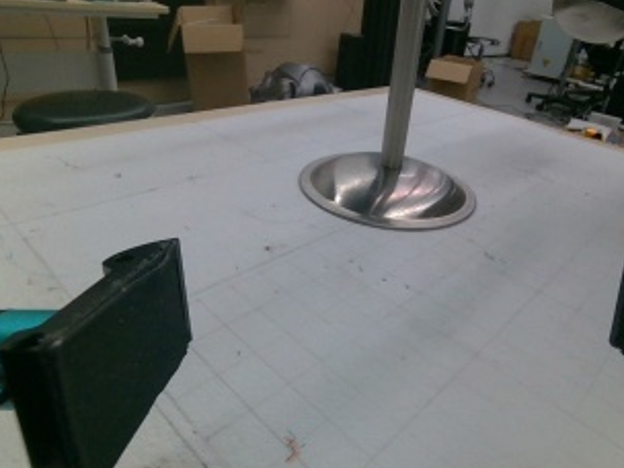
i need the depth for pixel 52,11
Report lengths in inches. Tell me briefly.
Looking through the camera, pixel 52,11 is about 54.3 in away.
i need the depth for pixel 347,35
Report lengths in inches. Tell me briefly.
Looking through the camera, pixel 347,35 is about 117.1 in away.
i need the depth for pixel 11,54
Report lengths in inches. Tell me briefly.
Looking through the camera, pixel 11,54 is about 67.1 in away.
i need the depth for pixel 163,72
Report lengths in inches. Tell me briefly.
Looking through the camera, pixel 163,72 is about 95.1 in away.
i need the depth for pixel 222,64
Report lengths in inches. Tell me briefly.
Looking through the camera, pixel 222,64 is about 89.2 in away.
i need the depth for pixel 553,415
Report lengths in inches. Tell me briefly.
Looking through the camera, pixel 553,415 is about 7.3 in away.
